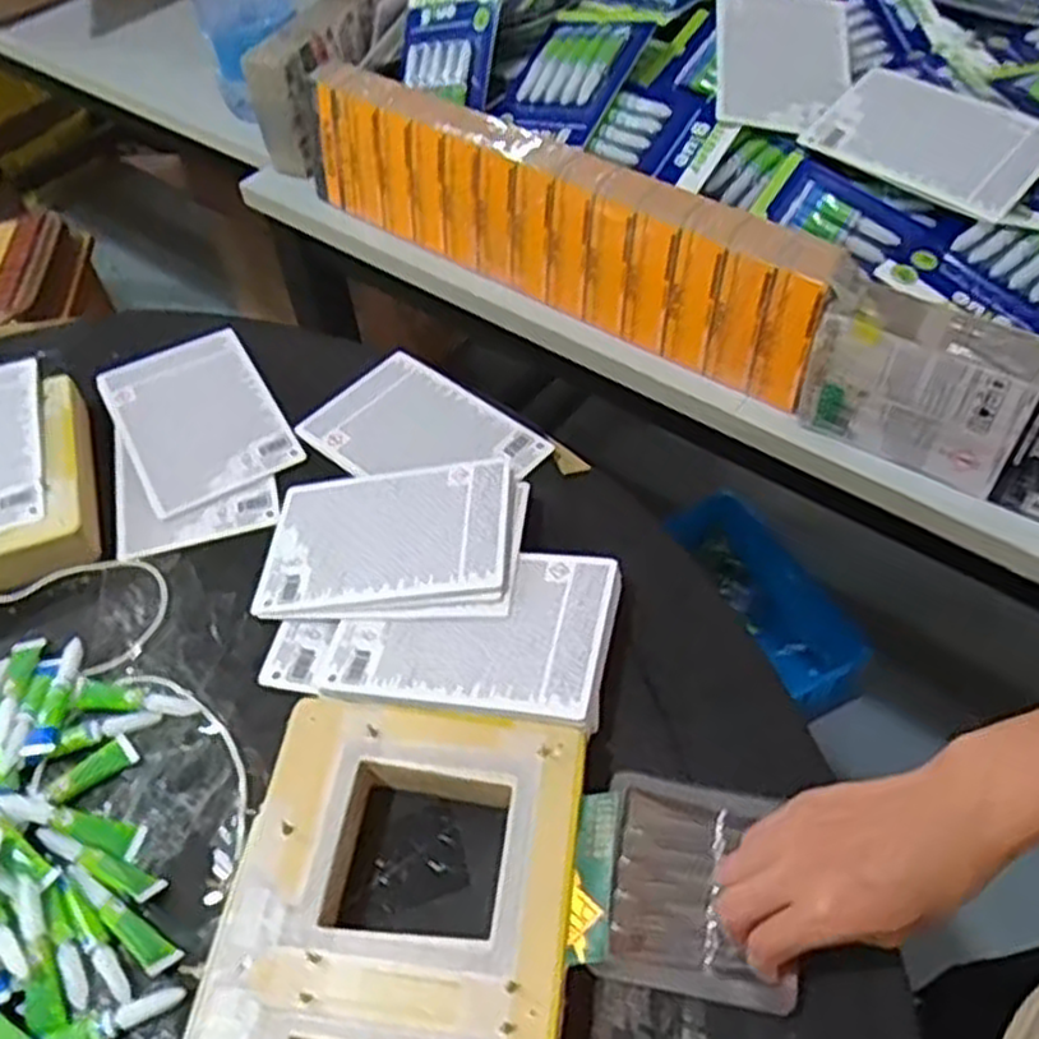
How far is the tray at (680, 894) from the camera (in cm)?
48.0
